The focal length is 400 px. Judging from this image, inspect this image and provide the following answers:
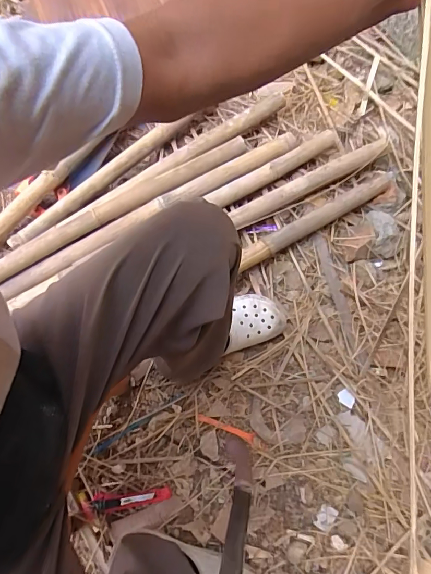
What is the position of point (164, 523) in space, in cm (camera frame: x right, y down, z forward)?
(-9.7, 44.6, 74.6)

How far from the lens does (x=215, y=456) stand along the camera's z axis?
78.8 cm

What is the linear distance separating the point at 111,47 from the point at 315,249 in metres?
0.704

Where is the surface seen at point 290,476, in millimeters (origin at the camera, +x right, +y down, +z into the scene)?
(149, 376, 786)

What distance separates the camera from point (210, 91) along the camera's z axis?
1.128 ft

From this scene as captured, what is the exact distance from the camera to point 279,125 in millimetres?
952

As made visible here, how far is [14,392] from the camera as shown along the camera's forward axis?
44.1 cm

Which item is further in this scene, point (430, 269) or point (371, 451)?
point (371, 451)

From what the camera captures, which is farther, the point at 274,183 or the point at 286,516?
the point at 274,183

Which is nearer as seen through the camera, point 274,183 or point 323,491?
point 323,491

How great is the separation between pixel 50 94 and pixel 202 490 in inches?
29.30

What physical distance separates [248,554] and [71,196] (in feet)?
2.677

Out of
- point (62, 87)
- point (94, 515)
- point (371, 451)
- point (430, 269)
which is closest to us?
point (62, 87)

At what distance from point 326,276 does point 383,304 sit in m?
0.138

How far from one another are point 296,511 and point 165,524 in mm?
254

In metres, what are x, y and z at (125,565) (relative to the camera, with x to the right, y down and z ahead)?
(-0.136, 0.422, 0.600)

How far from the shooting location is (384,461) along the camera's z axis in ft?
2.645

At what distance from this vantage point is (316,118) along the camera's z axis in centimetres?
98.1

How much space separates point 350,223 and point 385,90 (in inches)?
17.52

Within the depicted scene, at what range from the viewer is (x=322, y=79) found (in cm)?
103.4

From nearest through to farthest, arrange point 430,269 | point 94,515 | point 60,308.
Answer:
point 60,308
point 430,269
point 94,515

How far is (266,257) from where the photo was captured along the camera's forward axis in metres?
0.858

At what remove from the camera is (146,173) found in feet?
2.860
